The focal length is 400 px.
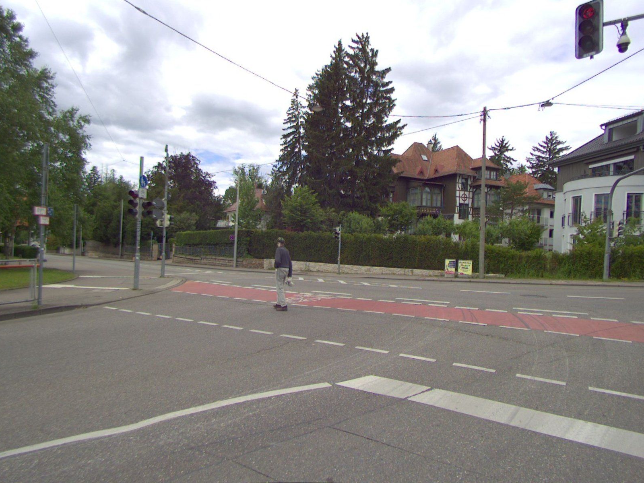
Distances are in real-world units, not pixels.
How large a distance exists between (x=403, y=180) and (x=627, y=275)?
3355 cm

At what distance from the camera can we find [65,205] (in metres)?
18.5

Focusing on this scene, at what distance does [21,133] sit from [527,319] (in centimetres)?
2094

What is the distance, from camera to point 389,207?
37301mm

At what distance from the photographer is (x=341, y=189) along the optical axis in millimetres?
41410

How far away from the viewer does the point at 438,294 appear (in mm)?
12400

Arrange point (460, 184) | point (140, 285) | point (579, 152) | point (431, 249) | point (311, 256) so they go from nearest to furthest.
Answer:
point (140, 285) < point (431, 249) < point (311, 256) < point (579, 152) < point (460, 184)

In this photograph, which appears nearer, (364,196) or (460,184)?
(364,196)

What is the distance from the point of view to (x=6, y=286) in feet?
38.0

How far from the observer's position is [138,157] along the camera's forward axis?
12.8 meters

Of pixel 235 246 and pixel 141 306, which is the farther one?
pixel 235 246

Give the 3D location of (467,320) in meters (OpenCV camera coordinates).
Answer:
(2.84, 1.49, 7.96)

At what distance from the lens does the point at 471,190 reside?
5268cm

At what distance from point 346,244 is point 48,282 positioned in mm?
20284

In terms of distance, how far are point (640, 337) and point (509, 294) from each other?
19.4ft

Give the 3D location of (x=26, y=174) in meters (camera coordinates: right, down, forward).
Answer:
(-14.08, -3.07, 18.18)

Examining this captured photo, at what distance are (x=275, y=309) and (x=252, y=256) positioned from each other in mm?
24596

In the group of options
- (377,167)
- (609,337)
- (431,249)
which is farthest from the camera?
(377,167)

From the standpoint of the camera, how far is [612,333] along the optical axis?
23.7 feet

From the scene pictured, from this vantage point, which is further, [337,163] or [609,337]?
[337,163]

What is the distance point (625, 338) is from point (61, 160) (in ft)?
76.1

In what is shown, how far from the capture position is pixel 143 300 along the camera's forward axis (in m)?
10.2

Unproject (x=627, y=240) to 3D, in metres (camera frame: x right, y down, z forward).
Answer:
(17.89, -0.03, 24.30)
